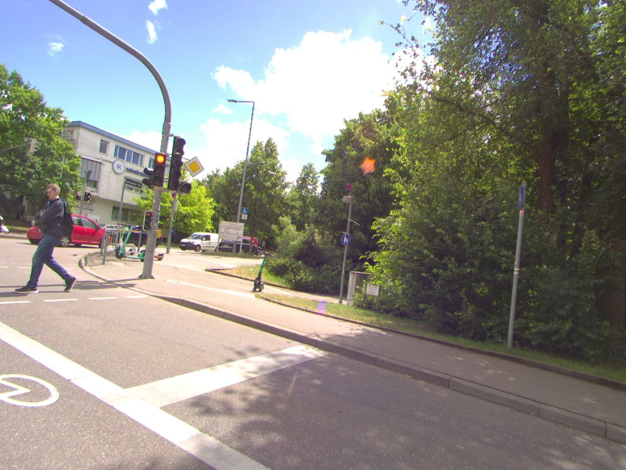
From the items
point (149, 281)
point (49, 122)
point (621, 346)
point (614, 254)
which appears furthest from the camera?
point (49, 122)

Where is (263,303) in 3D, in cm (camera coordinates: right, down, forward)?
(-116, 156, 920)

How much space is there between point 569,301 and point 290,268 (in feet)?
46.0

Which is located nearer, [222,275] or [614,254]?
[614,254]

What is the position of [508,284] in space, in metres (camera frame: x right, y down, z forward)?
(3.93, 0.95, 7.59)

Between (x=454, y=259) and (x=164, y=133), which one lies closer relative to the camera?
(x=454, y=259)

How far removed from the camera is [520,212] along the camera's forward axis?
7.84 metres

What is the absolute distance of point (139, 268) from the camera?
12060mm

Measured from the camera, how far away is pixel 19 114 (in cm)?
3128

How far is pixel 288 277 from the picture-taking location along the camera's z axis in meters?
19.3

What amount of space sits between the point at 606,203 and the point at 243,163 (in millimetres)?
23884

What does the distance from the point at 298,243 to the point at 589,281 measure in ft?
48.6

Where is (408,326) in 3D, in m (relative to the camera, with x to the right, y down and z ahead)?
(2.20, 2.01, 8.73)

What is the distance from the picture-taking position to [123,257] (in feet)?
44.0

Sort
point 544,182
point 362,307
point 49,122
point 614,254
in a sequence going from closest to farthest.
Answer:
point 614,254 < point 544,182 < point 362,307 < point 49,122

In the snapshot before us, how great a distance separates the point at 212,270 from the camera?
16.6m

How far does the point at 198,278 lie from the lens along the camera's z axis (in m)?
12.7

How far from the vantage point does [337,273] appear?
2073cm

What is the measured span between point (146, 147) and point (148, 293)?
1678 inches

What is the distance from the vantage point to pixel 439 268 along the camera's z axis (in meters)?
7.96

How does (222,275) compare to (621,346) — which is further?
(222,275)

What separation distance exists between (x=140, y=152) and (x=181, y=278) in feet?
130

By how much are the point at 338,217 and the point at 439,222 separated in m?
15.2
